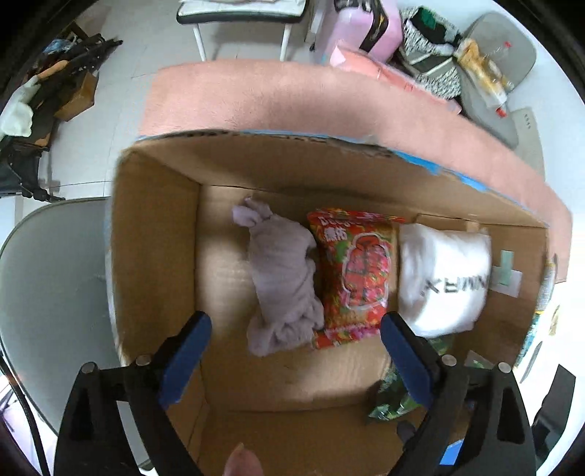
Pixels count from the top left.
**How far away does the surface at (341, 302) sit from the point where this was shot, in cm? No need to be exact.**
About 17 cm.

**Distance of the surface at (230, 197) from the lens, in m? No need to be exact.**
About 0.18 m.

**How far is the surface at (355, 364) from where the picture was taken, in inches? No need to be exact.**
About 9 in.

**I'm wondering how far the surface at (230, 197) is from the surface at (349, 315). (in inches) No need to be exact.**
About 5 in.

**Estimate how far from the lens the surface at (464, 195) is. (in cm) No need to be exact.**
About 12 cm.

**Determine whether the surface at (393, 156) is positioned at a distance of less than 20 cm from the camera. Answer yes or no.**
Yes.

